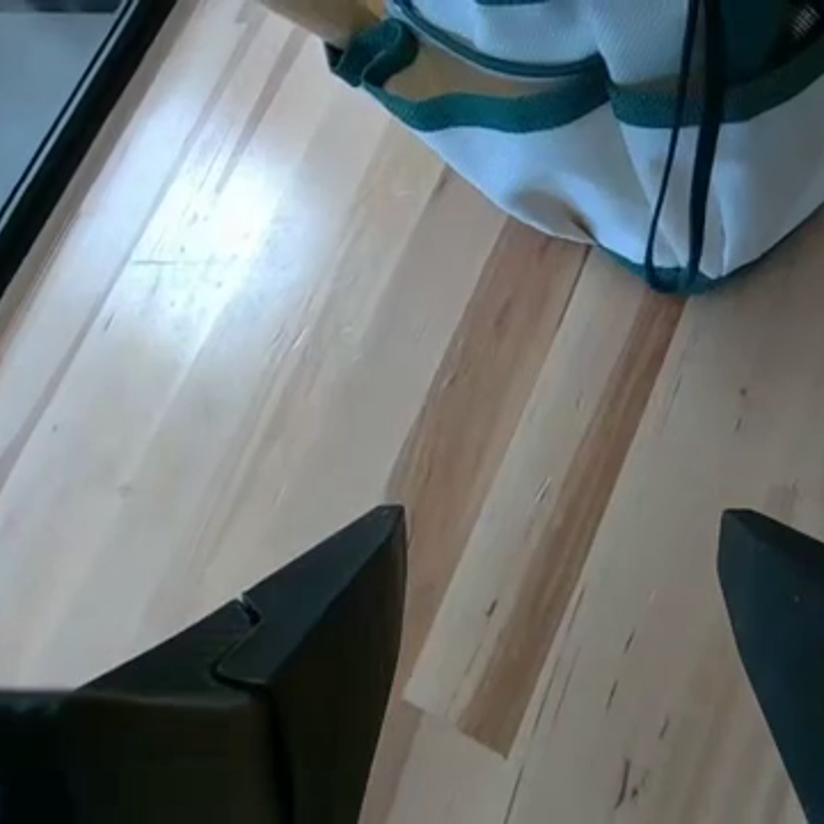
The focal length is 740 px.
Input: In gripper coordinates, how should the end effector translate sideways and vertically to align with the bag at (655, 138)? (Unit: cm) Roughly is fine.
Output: 3 to the right and 6 up
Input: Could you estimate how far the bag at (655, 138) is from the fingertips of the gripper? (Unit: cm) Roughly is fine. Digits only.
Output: 13
